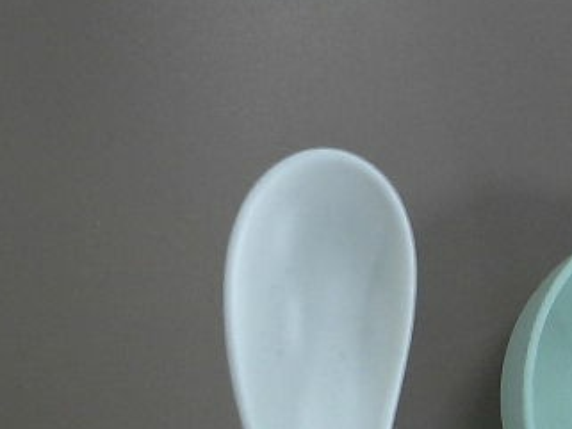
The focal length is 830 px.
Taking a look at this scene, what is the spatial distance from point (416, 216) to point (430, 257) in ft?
0.055

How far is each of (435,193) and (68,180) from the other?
142 millimetres

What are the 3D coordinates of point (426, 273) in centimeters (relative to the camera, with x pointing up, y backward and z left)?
(-2.3, -32.2, -5.4)

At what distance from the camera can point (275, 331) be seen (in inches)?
6.58

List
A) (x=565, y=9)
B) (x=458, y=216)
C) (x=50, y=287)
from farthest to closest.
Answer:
1. (x=565, y=9)
2. (x=458, y=216)
3. (x=50, y=287)

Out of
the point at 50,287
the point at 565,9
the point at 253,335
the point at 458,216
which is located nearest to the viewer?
the point at 253,335

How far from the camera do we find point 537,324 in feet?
0.868

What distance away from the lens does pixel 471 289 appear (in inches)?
12.81

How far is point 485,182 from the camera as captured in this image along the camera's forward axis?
0.336 meters

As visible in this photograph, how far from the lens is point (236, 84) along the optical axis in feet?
1.053

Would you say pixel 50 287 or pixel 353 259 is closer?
pixel 353 259

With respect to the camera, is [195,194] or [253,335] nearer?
[253,335]

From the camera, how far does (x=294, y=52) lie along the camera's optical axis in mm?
329

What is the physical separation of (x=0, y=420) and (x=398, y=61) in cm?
20.3

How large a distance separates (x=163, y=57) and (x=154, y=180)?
4.9 centimetres

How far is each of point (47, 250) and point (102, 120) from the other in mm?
52

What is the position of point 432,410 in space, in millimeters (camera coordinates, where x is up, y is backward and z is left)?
(-73, -312, -55)

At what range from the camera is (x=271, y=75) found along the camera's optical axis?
325 millimetres

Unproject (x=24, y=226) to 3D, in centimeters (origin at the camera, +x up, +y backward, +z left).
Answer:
(-0.4, -29.3, 9.3)

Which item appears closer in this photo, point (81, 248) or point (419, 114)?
point (81, 248)

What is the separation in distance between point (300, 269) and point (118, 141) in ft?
0.503

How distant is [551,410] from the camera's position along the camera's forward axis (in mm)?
316

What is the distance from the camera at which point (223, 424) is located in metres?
0.295
